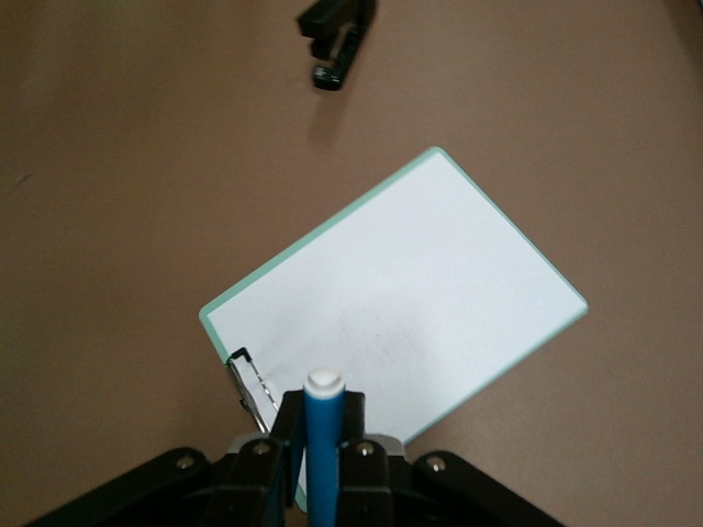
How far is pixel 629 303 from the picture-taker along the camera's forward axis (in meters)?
0.373

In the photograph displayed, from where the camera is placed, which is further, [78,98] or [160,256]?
[78,98]

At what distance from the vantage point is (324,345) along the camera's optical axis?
405mm

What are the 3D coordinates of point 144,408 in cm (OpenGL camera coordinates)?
(-20.8, -14.2, -41.8)

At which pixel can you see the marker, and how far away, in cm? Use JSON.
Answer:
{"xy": [323, 446], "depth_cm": 14.2}

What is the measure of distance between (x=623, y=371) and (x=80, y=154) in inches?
25.73

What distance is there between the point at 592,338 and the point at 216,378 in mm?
349

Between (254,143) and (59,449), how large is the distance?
381 millimetres

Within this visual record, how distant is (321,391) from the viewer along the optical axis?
0.139 meters

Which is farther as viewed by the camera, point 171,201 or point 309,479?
point 171,201

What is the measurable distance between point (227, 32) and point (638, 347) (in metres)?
0.603

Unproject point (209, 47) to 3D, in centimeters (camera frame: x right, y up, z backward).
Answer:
(-19.5, 29.3, -56.7)

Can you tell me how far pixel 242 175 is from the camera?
48.9 cm

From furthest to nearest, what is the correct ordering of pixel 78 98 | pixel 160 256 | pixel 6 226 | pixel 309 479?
pixel 78 98 > pixel 6 226 > pixel 160 256 > pixel 309 479

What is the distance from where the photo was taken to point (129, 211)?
50.0 centimetres

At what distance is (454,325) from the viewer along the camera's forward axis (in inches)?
15.38

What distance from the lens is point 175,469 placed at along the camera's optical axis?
10.6 cm

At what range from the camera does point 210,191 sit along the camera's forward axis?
490mm
